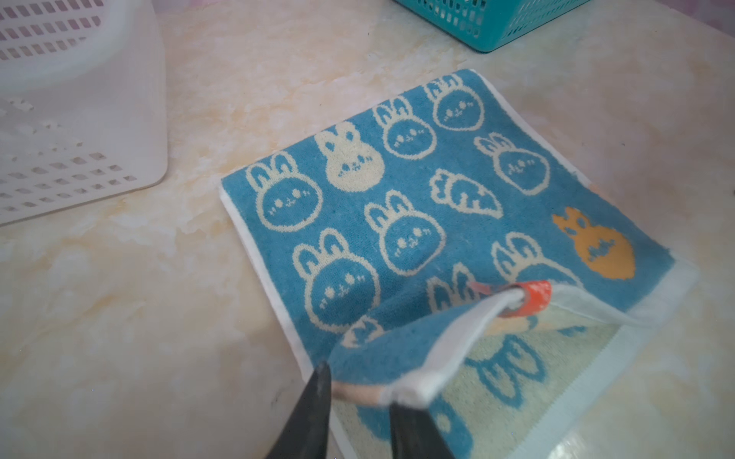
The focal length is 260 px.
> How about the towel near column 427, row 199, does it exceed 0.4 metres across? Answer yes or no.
no
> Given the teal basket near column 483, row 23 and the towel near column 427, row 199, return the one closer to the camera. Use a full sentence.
Looking at the teal basket near column 483, row 23 and the towel near column 427, row 199, the camera sits closer to the towel.
